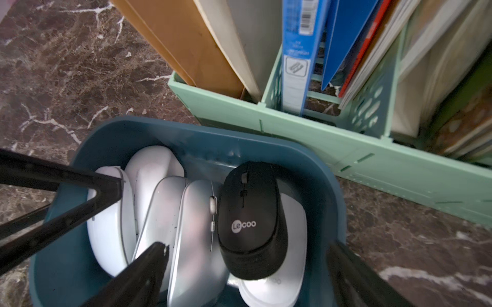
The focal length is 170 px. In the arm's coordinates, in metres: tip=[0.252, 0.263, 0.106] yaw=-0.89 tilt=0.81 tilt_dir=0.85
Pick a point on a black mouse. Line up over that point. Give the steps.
Black mouse: at (249, 217)
Where the gripper would land: (252, 244)
Offset right in the picture ≈ -0.003 m
Offset up in the picture ≈ 0.018 m
Picture right, in the arm's axes = (cos(yaw), sin(yaw)) = (cos(-0.89), sin(-0.89)) = (0.629, -0.777)
Picture up, in the arm's axes = (-sin(yaw), cos(yaw)) = (0.777, 0.629)
Move = offset right · picture right + offset up · picture up = -0.003 · (0.629, -0.777) + 0.018 · (0.777, 0.629) = (0.012, 0.014) m
Goal = tip + move = (0.252, 0.263) + (0.012, 0.014) = (0.264, 0.277) m
Length of the move = √(0.012² + 0.014²) = 0.018 m
Already lined up (within 0.02 m)? 0.018 < 0.02, so yes
